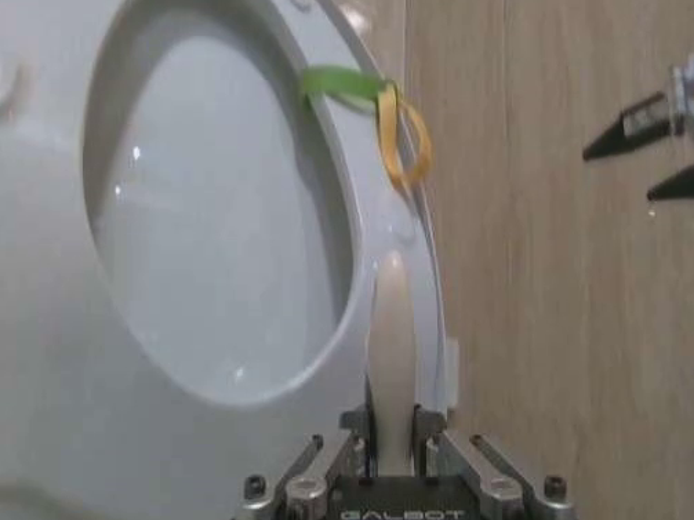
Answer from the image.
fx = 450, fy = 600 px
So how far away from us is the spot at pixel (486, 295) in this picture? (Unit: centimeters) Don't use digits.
seventy centimetres
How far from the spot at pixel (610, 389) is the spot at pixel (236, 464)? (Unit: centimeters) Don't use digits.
forty-six centimetres
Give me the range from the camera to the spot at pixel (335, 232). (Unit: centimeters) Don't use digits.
forty-three centimetres
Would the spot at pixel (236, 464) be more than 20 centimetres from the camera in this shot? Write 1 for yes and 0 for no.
1
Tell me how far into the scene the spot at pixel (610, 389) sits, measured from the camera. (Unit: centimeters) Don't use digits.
fifty-three centimetres
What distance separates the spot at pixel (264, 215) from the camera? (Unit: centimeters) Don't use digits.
forty-two centimetres
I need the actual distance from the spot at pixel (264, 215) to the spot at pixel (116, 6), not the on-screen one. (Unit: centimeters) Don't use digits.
sixteen centimetres
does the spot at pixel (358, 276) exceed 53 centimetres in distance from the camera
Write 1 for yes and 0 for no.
0
